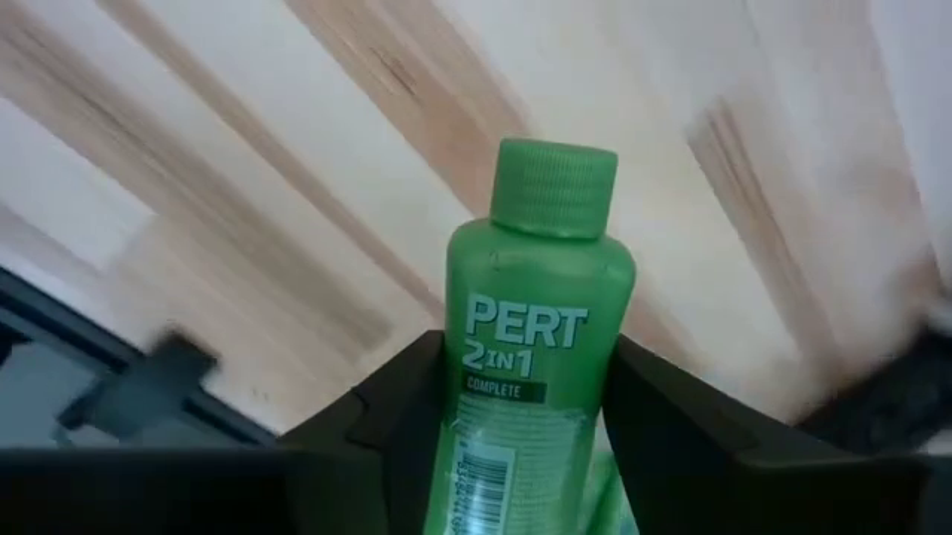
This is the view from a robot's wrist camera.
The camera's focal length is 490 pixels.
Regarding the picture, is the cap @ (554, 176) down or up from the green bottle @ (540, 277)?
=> up
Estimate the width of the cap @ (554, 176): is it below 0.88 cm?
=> no
